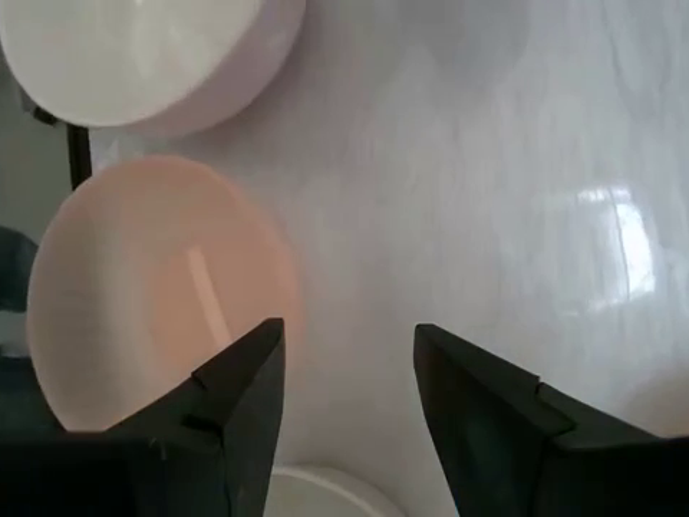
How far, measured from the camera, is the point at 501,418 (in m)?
0.068

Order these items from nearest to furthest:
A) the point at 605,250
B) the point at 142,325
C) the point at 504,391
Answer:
the point at 504,391 < the point at 605,250 < the point at 142,325

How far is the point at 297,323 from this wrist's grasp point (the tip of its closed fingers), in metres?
0.201

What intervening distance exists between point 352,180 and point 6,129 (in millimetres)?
1633

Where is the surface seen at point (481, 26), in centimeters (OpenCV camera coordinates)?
(8.2, -14.0, 28.7)

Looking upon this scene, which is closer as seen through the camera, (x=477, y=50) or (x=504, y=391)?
(x=504, y=391)

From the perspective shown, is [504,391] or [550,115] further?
[550,115]

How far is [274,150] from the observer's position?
1.055 ft

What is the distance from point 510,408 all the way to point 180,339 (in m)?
0.296

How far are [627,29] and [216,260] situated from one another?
0.281m

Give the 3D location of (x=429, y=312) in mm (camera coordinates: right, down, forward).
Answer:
(50, 32, 283)

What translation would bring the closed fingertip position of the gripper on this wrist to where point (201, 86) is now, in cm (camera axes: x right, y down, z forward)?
(-7.5, -10.8, 12.5)

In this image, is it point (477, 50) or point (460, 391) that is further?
point (477, 50)

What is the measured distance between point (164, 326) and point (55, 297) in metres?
0.074

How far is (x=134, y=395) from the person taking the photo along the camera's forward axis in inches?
12.27

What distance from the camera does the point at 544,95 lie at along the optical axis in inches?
10.76

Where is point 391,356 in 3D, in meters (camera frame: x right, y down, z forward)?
(0.028, 0.060, 0.287)

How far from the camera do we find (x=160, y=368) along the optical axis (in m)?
0.325

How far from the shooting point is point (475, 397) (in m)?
0.076

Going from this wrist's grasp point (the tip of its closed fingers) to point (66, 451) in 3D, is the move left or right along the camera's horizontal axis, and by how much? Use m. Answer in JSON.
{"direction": "left", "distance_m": 0.022}

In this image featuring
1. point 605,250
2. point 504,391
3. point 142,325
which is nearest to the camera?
point 504,391

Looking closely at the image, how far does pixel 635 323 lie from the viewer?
0.825 feet

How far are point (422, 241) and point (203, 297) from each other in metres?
0.156

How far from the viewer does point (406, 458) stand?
28.0 cm

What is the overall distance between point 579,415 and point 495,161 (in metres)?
0.233

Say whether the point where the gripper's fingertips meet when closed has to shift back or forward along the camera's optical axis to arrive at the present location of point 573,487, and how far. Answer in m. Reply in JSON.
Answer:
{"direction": "back", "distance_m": 0.056}

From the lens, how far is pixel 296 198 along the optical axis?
315 millimetres
